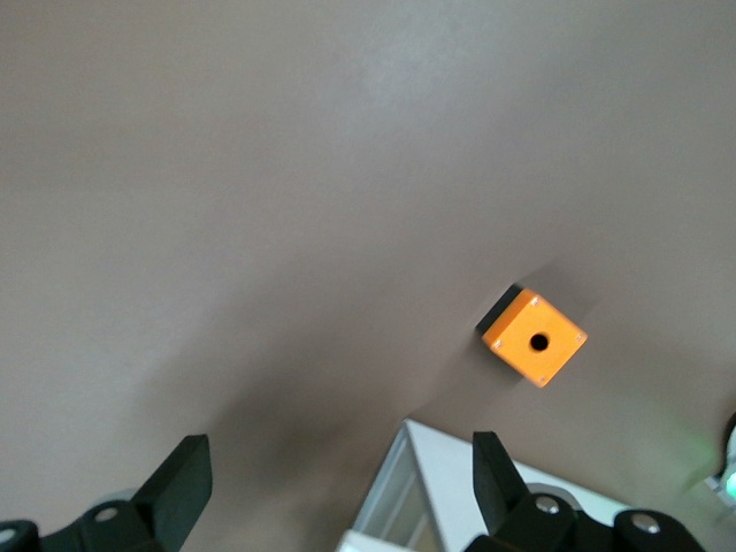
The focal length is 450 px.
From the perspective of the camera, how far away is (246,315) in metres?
0.511

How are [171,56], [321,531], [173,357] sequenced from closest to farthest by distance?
[171,56] → [173,357] → [321,531]

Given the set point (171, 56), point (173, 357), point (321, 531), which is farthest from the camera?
point (321, 531)

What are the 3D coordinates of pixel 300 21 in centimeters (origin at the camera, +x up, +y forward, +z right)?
(26.2, 45.0, -7.1)

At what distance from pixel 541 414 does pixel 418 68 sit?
432 mm

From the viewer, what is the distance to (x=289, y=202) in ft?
1.599

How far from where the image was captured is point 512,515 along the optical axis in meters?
0.102

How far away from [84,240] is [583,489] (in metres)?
0.678

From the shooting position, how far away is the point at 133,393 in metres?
0.525

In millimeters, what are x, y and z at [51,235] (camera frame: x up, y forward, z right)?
(47, 483, -351)

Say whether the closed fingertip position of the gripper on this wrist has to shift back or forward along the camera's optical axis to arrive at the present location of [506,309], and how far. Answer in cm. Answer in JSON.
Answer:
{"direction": "forward", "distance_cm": 32.3}

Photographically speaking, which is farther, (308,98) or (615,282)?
(615,282)

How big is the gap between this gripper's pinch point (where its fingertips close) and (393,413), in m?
0.396

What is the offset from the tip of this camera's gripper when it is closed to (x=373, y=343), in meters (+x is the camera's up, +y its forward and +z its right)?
(-0.017, 0.360, 0.014)

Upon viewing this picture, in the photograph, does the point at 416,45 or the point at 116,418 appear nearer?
the point at 416,45

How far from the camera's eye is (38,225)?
48.1 centimetres

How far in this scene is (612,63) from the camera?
1.546ft

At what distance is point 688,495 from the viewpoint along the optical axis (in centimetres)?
58.9

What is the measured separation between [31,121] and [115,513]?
51.0 cm

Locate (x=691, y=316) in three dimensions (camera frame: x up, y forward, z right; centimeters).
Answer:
(-4.7, 53.6, 39.0)

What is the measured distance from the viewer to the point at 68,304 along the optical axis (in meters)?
0.499

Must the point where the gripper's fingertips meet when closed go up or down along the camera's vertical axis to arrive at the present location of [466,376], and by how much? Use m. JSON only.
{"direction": "down", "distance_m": 0.060}

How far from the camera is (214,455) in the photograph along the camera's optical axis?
0.545 m

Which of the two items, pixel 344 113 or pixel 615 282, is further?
pixel 615 282

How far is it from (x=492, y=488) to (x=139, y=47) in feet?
1.687

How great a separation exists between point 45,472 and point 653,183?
0.800 m

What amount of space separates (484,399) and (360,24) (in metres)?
0.445
